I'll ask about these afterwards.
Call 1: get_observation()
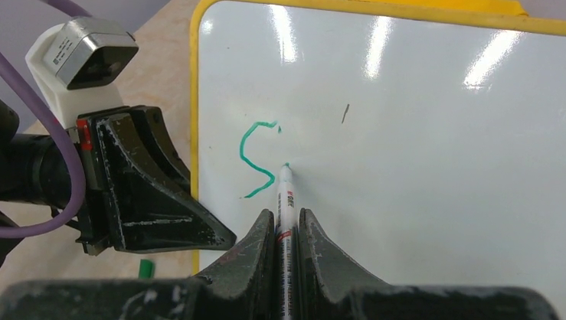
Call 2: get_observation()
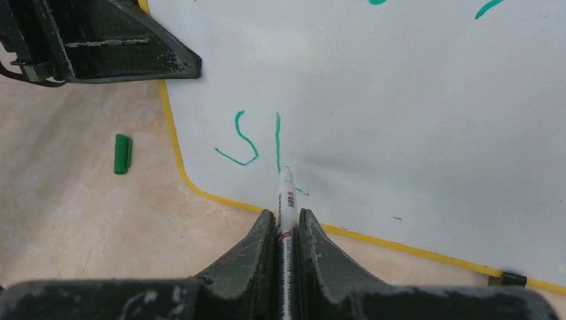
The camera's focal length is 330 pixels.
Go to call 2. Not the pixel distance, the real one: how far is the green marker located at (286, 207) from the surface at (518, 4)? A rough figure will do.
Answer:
0.13 metres
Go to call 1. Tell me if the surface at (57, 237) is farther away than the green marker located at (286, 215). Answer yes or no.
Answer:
yes
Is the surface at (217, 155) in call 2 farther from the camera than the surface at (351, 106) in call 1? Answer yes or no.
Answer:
yes
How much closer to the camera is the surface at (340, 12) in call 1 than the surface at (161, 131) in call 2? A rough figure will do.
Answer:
0.17 metres
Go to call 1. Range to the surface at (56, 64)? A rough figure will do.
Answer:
0.21 metres
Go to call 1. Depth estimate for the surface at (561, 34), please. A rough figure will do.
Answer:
0.14 metres
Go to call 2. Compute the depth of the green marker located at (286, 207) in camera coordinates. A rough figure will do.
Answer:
0.15 metres
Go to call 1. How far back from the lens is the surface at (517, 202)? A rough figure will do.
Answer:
0.16 metres
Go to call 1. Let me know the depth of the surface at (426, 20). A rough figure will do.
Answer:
0.16 metres
